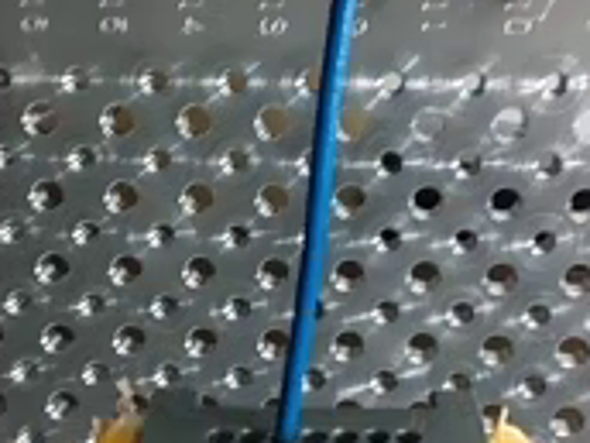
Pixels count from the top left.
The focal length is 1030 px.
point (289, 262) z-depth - 0.27 meters
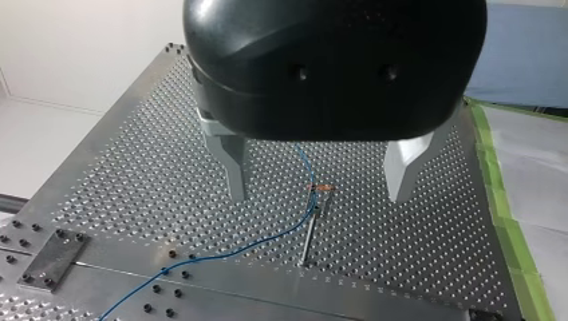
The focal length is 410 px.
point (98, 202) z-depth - 0.67 meters
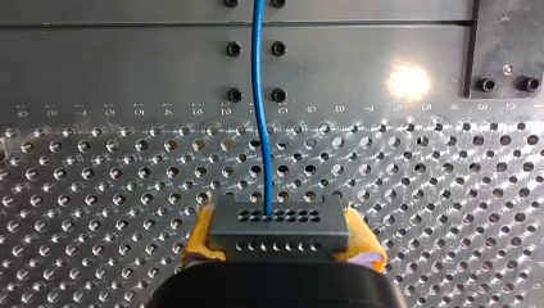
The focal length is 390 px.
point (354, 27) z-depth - 0.26 meters
